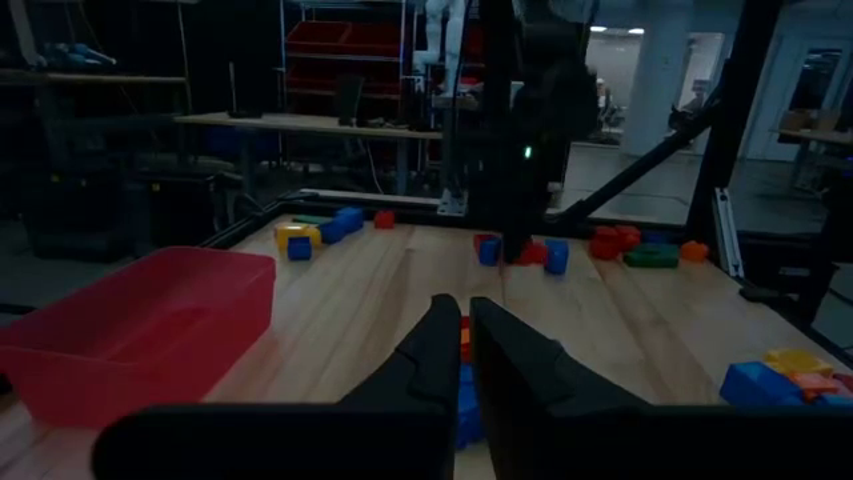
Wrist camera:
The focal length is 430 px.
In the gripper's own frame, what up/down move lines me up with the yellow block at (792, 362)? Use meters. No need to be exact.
The gripper should go 0.17 meters down.
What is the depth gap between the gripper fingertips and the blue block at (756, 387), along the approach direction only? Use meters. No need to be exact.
Still 0.18 meters.
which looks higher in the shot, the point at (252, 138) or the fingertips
In the shot, the point at (252, 138) appears higher than the fingertips.
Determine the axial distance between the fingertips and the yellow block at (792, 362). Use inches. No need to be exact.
9 inches along the approach axis.
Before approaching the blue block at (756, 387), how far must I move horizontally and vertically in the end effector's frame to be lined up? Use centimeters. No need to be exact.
Move the gripper 25 centimeters right and 17 centimeters down.
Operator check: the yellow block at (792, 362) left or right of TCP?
My answer: right.
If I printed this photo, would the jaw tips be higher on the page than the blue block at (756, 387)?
Yes.
